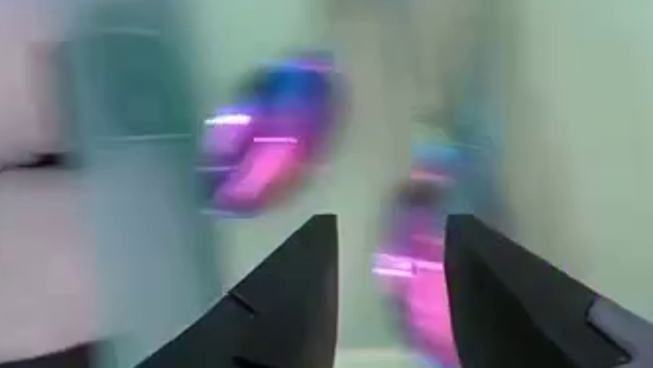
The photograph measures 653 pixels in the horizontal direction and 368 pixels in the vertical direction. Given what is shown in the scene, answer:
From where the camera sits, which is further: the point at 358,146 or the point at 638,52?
the point at 358,146

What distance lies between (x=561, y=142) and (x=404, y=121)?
0.05m

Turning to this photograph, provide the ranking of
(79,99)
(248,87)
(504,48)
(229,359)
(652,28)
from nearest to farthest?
(229,359) < (652,28) < (504,48) < (79,99) < (248,87)

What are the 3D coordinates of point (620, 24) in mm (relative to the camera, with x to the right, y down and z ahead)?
(88, -48, 187)

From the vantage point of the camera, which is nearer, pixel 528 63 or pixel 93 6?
pixel 528 63

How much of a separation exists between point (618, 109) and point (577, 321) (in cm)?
14.0

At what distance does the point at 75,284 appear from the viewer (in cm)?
60.0

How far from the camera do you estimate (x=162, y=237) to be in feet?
0.83

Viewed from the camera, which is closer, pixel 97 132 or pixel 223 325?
pixel 223 325

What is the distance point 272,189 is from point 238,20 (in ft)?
0.22

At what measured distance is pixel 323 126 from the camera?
237 mm

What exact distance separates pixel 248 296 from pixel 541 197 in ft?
0.49

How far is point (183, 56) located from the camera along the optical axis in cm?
26.3

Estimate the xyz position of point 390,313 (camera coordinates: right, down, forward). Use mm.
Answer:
(23, 46, 235)

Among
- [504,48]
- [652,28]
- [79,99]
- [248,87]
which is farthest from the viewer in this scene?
[248,87]

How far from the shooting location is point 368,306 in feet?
0.78

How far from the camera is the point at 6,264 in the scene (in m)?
0.61

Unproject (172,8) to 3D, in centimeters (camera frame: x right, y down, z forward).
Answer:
(-6.3, -7.2, 26.2)

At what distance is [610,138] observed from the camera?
0.19m

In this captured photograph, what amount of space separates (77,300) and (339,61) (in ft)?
1.50

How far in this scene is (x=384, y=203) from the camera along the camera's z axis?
23.1 cm

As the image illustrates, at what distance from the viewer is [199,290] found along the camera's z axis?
26.4cm

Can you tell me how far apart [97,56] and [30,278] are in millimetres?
442
